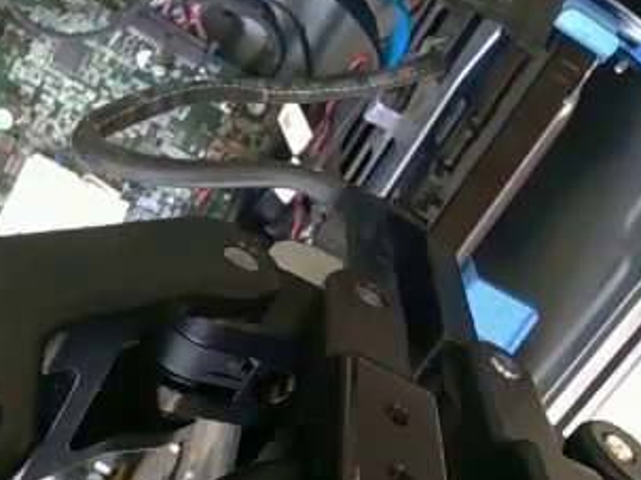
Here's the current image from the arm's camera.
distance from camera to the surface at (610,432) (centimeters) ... 12
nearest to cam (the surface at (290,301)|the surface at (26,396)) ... surface at (26,396)
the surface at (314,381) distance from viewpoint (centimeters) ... 10
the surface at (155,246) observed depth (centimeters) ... 11
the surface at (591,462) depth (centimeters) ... 11
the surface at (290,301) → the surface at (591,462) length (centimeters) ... 5
